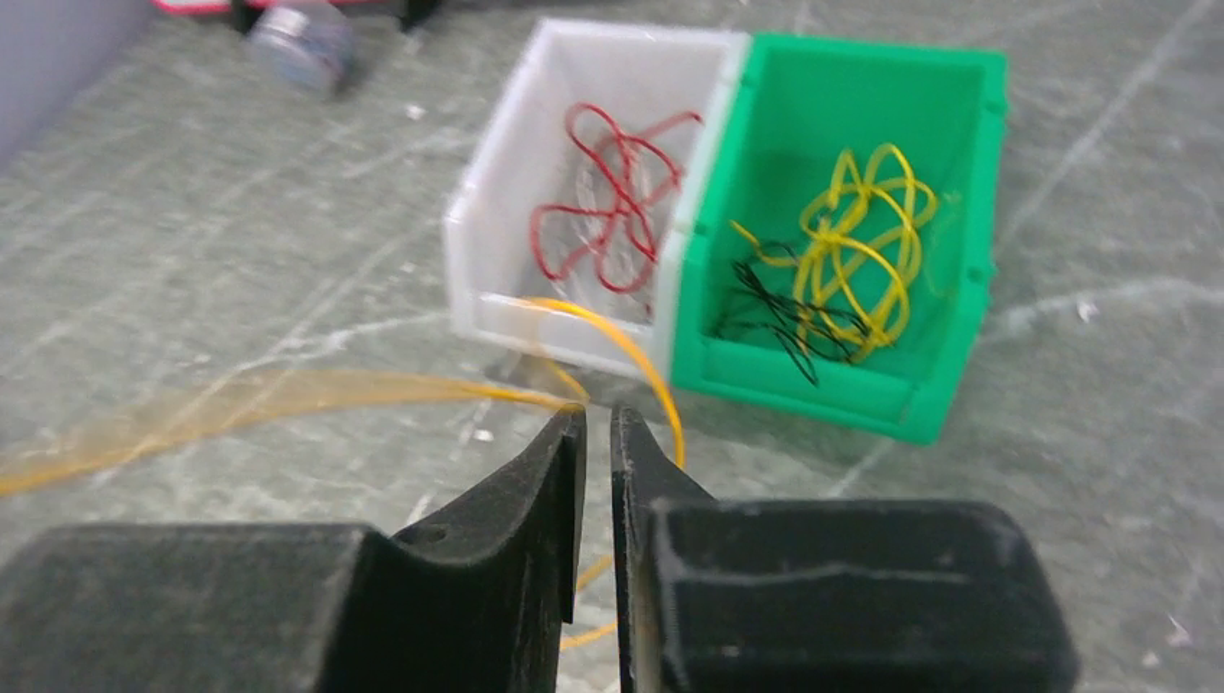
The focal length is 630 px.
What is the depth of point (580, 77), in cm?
36.5
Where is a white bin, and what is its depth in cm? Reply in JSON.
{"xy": [648, 71], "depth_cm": 35.3}
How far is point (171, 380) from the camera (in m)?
0.395
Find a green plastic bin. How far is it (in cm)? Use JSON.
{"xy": [835, 94], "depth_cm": 32.3}
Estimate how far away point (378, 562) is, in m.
0.040
